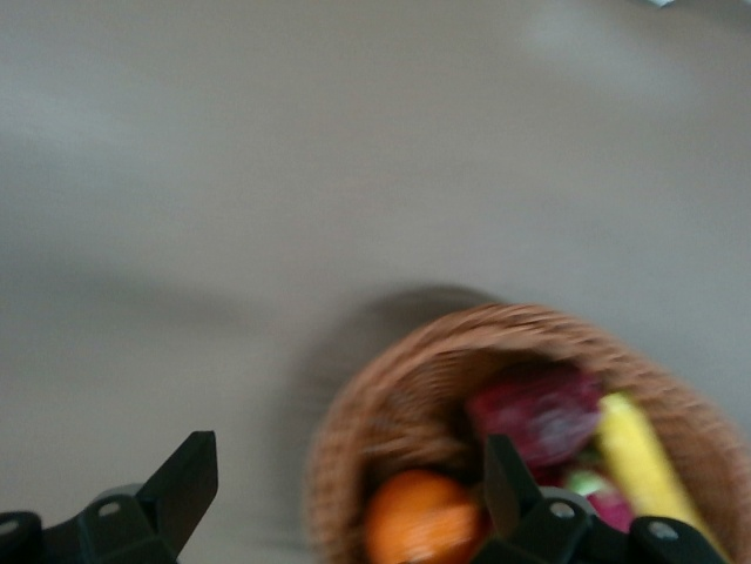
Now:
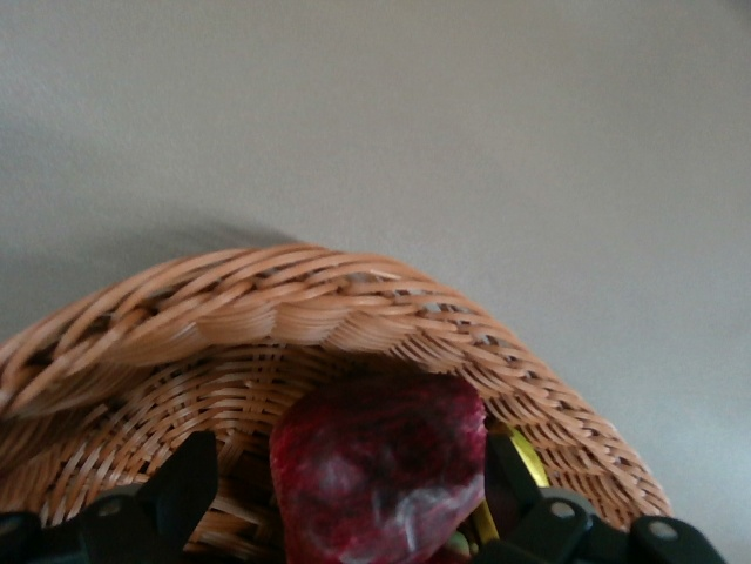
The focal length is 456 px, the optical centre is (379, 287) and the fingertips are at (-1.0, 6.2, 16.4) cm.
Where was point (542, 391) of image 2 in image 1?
[631, 365]
